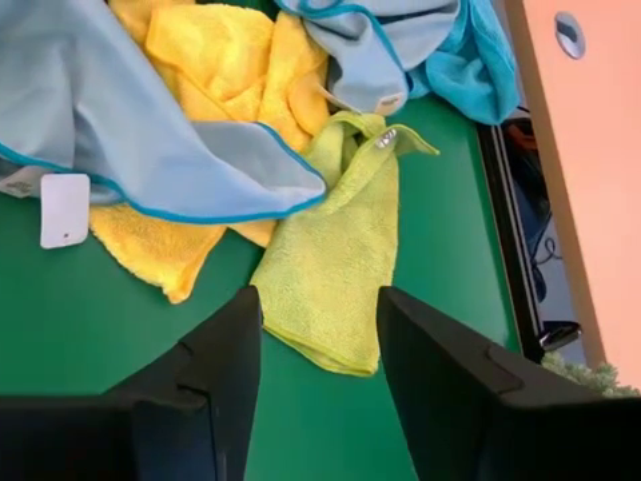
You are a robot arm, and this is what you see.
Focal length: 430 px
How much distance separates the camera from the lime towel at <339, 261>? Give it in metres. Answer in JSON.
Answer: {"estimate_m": 0.404}
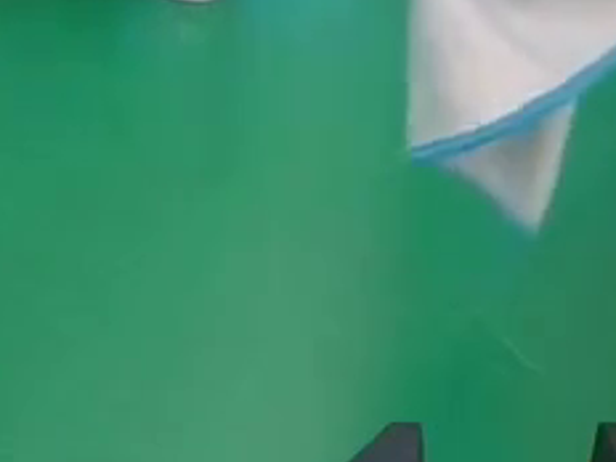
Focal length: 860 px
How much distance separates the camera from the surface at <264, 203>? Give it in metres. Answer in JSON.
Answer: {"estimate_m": 0.493}
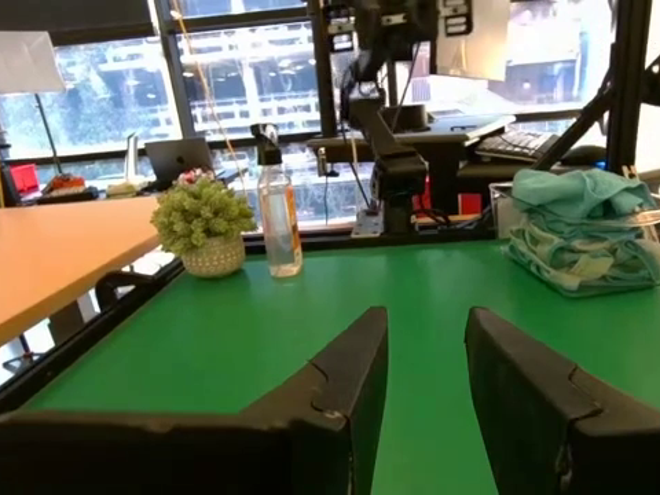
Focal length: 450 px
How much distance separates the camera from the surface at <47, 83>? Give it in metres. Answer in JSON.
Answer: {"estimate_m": 3.320}
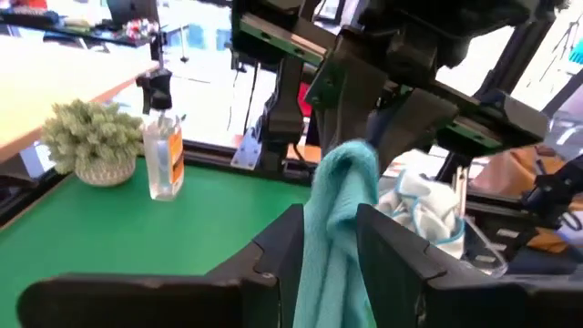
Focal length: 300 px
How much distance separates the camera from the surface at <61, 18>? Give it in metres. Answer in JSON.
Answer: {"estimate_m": 1.739}
